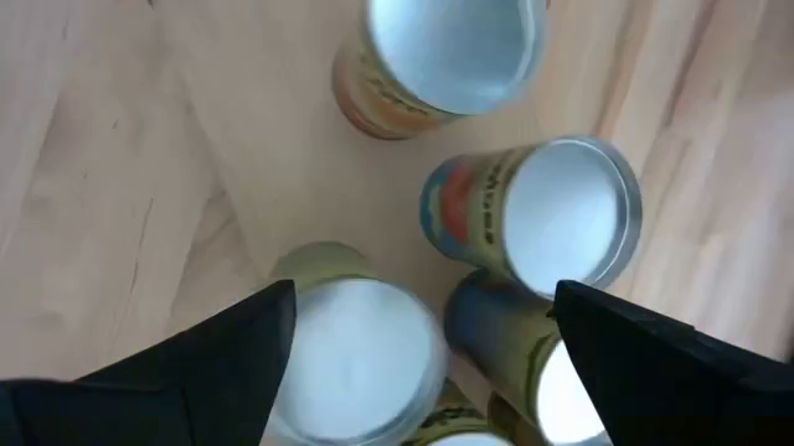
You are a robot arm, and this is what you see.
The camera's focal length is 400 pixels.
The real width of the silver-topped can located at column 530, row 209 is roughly 6.3 centimeters.
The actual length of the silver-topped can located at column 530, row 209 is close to 10.9 centimeters.
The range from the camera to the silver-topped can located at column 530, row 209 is 16.1 centimeters.
